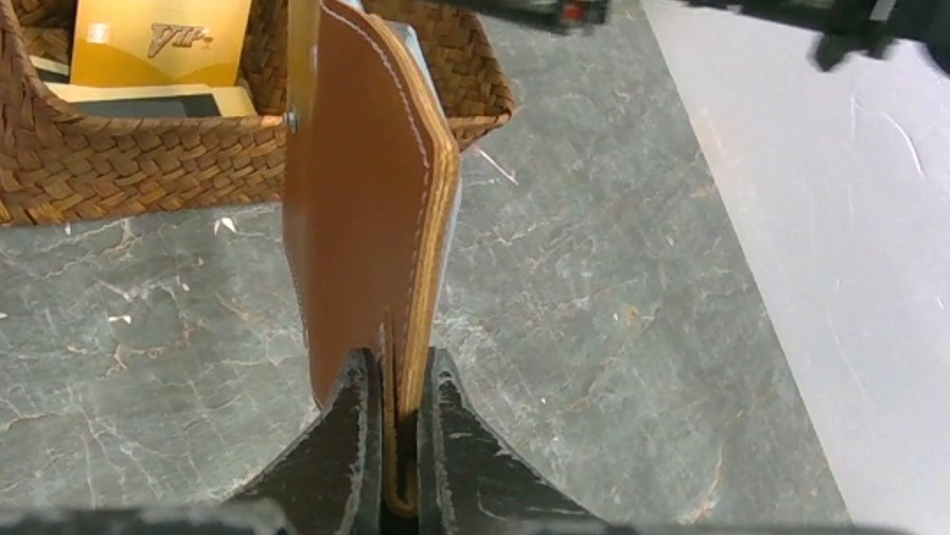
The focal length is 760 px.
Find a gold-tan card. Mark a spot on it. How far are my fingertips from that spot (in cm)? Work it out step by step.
Where the fingertips would meet: at (405, 368), depth ≈ 14.9 cm
Gold-tan card: at (162, 23), depth ≈ 34.0 cm
Ahead = object depth - fingertip depth = 34.0 - 14.9 = 19.1 cm
Right of the fingertips ≈ -11.2 cm
Down from the fingertips ≈ -13.0 cm
Total distance = sqrt(ahead^2 + right^2 + down^2) = sqrt(19.1^2 + (-11.2)^2 + (-13.0)^2) = 25.7 cm
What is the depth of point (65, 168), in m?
0.27
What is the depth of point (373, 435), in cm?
9.9
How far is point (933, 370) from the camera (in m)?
0.68
